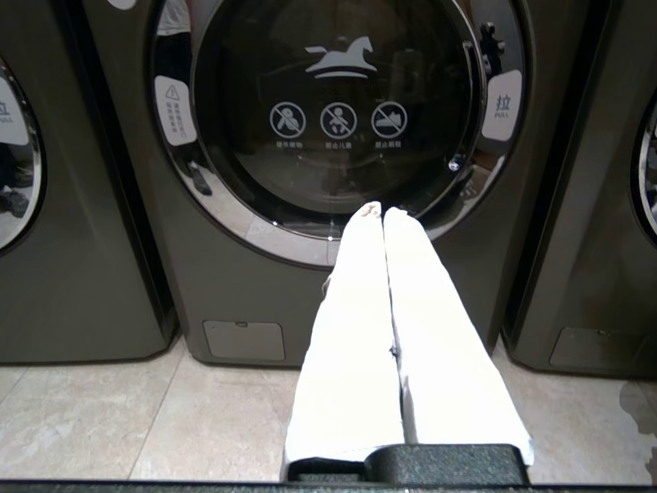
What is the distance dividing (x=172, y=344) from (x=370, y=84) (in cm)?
75.7

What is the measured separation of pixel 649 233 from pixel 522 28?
0.407 meters

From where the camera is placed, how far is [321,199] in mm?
751

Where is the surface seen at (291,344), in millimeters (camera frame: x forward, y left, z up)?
(945, 75, -206)

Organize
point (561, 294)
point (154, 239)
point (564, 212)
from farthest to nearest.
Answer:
point (154, 239)
point (561, 294)
point (564, 212)

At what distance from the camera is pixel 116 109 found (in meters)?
0.695

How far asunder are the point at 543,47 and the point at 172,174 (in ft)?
1.893

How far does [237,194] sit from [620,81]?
1.933ft

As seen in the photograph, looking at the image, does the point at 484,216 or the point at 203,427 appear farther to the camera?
the point at 203,427

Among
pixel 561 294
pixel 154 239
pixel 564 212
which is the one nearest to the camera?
pixel 564 212

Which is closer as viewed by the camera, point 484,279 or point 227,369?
point 484,279

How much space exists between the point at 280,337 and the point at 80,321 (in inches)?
16.35

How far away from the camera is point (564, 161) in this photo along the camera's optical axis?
725mm

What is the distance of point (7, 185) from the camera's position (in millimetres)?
759

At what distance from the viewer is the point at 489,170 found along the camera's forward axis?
70.8 cm

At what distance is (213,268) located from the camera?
0.838m

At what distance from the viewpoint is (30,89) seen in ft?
2.214

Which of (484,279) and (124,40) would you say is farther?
(484,279)

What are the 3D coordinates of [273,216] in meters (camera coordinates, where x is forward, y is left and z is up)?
(0.764, 0.091, 0.051)

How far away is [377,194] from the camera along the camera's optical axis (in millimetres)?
740

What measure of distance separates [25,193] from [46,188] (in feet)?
0.112

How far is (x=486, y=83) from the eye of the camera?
0.634 meters

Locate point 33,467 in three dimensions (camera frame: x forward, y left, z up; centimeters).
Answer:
(84.5, 54.8, -41.1)
